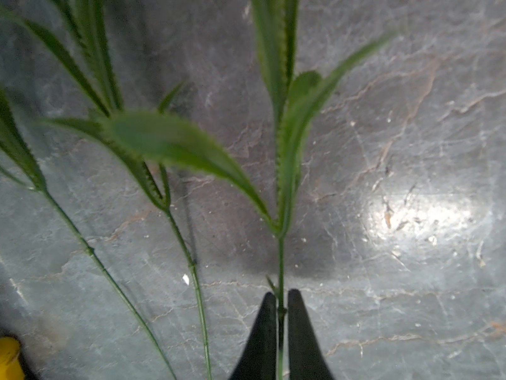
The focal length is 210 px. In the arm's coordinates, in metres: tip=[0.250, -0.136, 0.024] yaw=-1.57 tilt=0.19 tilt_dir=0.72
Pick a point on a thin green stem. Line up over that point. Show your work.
Thin green stem: at (281, 263)
Going straight down, the gripper lands at: (284, 281)
Offset right in the picture ~ -0.002 m
Offset up in the picture ~ 0.009 m
Picture right, in the arm's axes = (cos(yaw), sin(yaw)) = (cos(-1.57), sin(-1.57)) = (0.001, -1.000)
Picture up, in the arm's axes = (-sin(yaw), cos(yaw)) = (1.000, 0.001)
Move = offset right * picture right + offset up * picture up = -0.002 * (0.001, -1.000) + 0.009 * (1.000, 0.001) = (0.009, 0.002) m
Target = tip + move = (0.250, -0.136) + (0.009, 0.002) = (0.259, -0.134) m
Distance to move = sqrt(0.009**2 + 0.002**2) = 0.009 m
Already lined up (within 0.02 m)? 0.009 < 0.02, so yes
